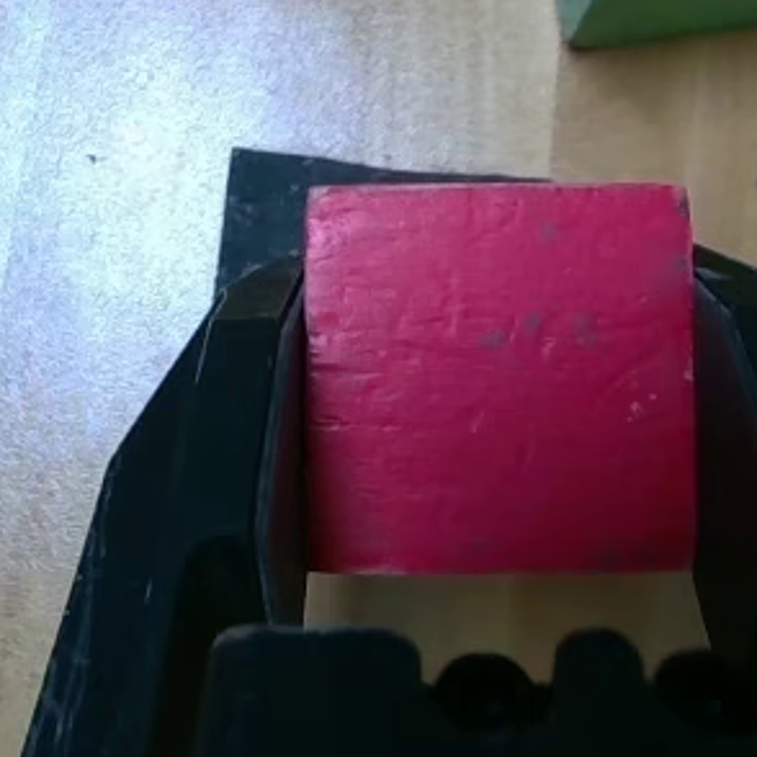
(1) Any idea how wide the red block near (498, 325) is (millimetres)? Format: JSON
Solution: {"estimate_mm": 39}
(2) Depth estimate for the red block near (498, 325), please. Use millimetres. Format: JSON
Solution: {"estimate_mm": 105}
